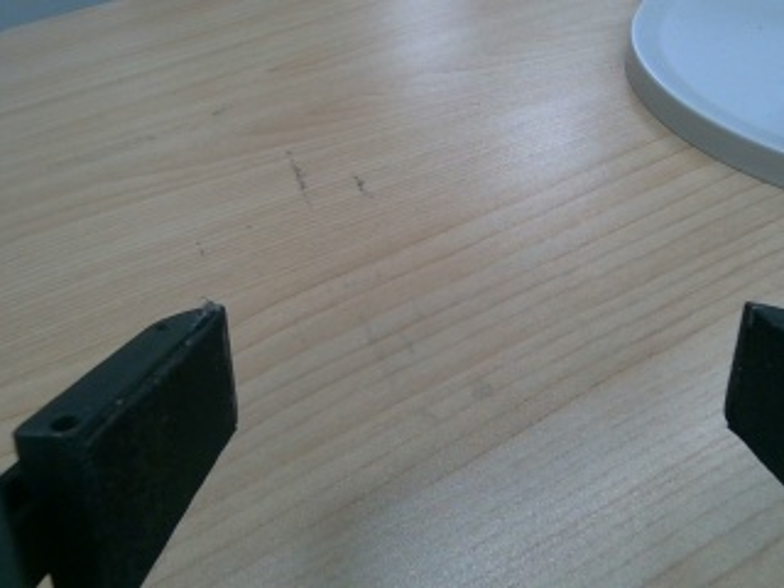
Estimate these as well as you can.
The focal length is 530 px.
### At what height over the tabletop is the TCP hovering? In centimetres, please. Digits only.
3.5

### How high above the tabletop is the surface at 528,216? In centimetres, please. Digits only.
0.0

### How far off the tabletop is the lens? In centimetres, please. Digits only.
12.7

